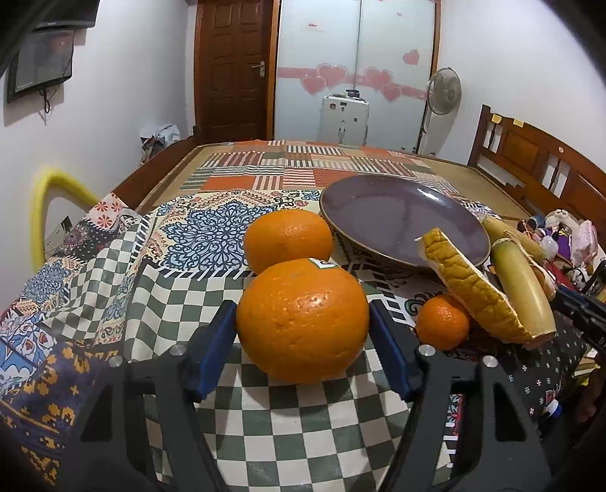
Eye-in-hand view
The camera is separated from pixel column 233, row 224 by 238 mm.
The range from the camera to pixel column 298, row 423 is 92 mm.
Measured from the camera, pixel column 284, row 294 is 93 mm away.
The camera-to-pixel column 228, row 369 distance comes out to 115 mm.
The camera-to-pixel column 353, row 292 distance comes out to 100 mm.
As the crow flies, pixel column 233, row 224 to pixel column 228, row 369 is 158 mm.
